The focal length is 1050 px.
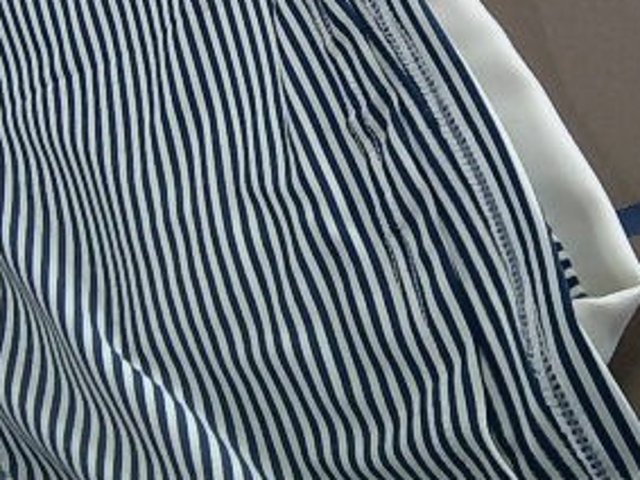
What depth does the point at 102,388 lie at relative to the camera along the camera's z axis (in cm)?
38.5

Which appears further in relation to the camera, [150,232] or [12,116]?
[12,116]

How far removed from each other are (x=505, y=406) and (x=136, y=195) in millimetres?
178

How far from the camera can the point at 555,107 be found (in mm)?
347

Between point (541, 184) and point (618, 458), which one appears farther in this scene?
point (541, 184)

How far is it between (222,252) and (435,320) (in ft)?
0.306

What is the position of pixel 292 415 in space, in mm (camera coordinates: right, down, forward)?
(-9, 59, 361)

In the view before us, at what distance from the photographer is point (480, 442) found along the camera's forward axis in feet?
0.994

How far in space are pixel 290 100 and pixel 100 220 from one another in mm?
95

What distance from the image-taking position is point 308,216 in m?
0.372

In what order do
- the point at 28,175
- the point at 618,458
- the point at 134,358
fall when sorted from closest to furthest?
1. the point at 618,458
2. the point at 134,358
3. the point at 28,175

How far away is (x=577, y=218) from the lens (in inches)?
12.69

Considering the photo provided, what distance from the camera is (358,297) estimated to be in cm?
35.5

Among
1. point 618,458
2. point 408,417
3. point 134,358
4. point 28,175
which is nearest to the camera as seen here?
point 618,458

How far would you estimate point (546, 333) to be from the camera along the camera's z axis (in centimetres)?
30.3

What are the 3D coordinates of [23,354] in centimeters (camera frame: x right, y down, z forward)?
(-11.4, 4.4, 42.1)

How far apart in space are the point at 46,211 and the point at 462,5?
195mm

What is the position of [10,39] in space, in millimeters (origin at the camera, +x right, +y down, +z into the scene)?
(-138, -90, 478)

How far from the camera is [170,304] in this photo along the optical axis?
1.293 feet

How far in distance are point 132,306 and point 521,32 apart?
0.177 m

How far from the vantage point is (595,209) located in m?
0.320

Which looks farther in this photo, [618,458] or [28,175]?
[28,175]

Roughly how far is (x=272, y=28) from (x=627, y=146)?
0.514ft
